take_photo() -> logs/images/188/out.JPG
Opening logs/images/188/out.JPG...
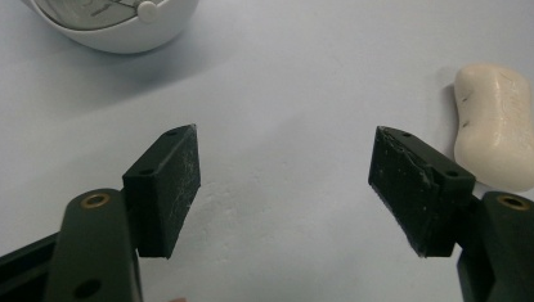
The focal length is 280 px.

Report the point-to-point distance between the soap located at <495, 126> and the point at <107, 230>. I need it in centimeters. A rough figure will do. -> 21 centimetres.
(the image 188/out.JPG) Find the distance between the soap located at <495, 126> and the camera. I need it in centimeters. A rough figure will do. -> 17 centimetres.
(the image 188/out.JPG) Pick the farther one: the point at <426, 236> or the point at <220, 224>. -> The point at <220, 224>.
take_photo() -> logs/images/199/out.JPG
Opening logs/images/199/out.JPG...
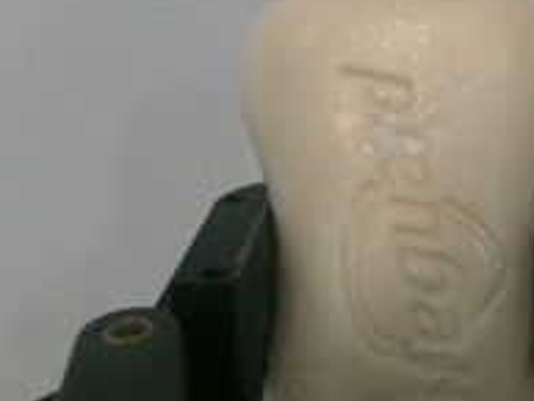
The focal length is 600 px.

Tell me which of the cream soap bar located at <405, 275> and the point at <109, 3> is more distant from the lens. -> The point at <109, 3>.
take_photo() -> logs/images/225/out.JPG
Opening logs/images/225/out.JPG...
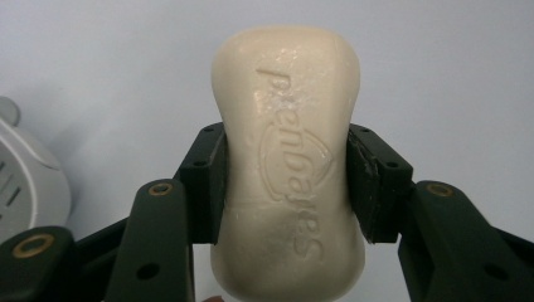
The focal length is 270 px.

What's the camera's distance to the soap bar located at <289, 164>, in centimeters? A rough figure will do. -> 9 centimetres.
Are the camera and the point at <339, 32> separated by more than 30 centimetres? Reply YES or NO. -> NO.
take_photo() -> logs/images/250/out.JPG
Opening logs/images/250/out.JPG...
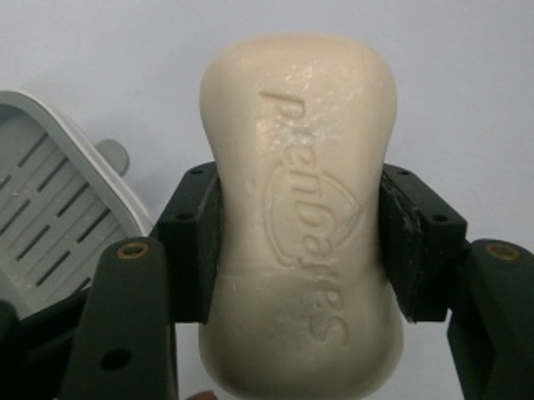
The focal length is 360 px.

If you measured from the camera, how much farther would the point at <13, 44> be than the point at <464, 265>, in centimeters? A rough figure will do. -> 15 centimetres.
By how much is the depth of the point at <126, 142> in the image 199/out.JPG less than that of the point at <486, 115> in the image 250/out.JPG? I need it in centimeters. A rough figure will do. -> 7 centimetres.
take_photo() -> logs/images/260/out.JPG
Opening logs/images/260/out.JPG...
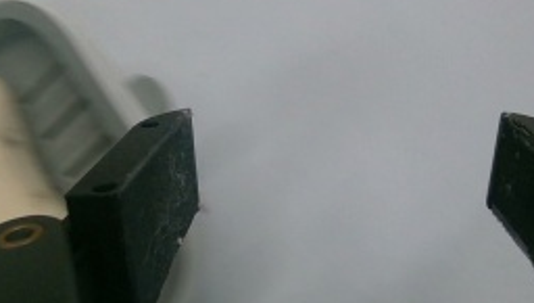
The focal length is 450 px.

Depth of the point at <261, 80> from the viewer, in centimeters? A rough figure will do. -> 21 centimetres.
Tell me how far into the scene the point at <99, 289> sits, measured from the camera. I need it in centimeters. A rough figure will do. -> 8 centimetres.
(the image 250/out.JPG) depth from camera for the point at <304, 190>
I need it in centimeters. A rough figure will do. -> 9 centimetres.
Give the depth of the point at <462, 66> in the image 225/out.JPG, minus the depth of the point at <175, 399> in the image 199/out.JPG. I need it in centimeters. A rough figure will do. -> 14 centimetres.
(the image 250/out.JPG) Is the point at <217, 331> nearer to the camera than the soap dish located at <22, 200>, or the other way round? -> The point at <217, 331>.
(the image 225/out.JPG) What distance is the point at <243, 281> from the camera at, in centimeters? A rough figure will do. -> 9 centimetres.
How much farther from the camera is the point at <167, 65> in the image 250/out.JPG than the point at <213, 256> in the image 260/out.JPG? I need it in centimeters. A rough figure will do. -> 3 centimetres.
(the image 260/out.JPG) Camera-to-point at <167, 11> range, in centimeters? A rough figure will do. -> 22 centimetres.
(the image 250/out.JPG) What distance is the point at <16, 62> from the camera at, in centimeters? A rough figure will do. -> 22 centimetres.
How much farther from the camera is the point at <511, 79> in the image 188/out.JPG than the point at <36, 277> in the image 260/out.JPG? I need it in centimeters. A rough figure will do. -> 12 centimetres.
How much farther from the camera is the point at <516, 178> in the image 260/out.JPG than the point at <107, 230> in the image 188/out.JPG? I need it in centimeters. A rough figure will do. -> 3 centimetres.
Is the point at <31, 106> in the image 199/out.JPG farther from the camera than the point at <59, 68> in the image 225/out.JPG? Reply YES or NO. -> NO.
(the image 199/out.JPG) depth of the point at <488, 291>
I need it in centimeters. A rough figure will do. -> 9 centimetres.
